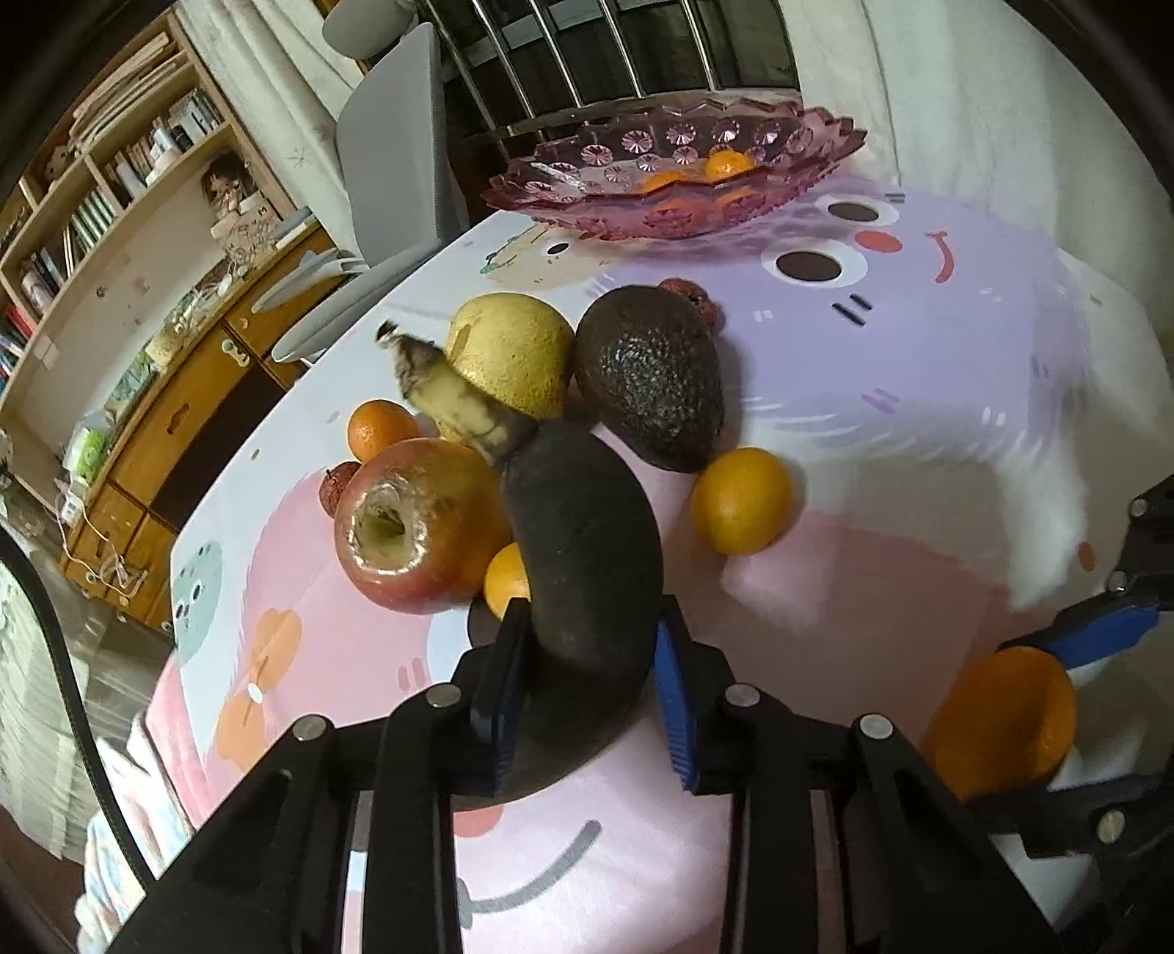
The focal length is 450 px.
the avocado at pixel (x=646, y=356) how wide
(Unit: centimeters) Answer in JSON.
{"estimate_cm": 5.2}
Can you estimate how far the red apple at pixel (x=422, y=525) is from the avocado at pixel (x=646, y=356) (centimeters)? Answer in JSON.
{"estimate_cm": 9.2}
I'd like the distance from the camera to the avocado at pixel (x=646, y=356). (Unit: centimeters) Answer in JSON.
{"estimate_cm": 14.7}
